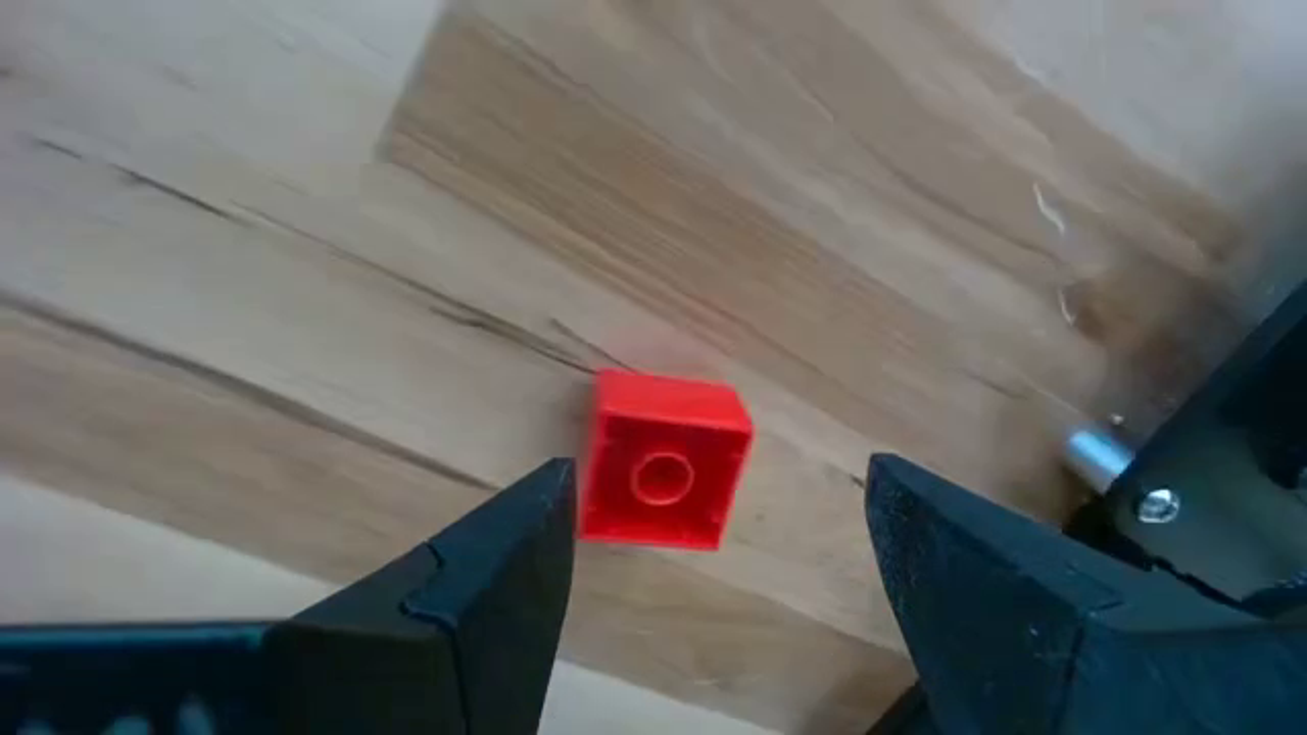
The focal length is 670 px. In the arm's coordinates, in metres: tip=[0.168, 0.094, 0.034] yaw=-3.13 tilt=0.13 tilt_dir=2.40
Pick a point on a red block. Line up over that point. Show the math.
Red block: pixel (674, 427)
Where the gripper would land: (702, 395)
Offset right in the image ≈ -0.006 m
Offset up in the image ≈ -0.004 m
Image right, in the arm's axes = (cos(yaw), sin(yaw)) = (cos(-3.13), sin(-3.13)) = (-1.000, -0.012)
Image up, in the arm's axes = (-sin(yaw), cos(yaw)) = (0.012, -1.000)
Move = offset right × image right + offset up × image up = -0.006 × (-1.000, -0.012) + (-0.004) × (0.012, -1.000) = (0.006, 0.004) m
Goal = tip + move = (0.168, 0.094) + (0.006, 0.004) = (0.174, 0.098) m
Length of the move = √(0.006² + 0.004²) = 0.007 m
Lined up before the move (within 0.02 m)? 0.007 < 0.02, so yes
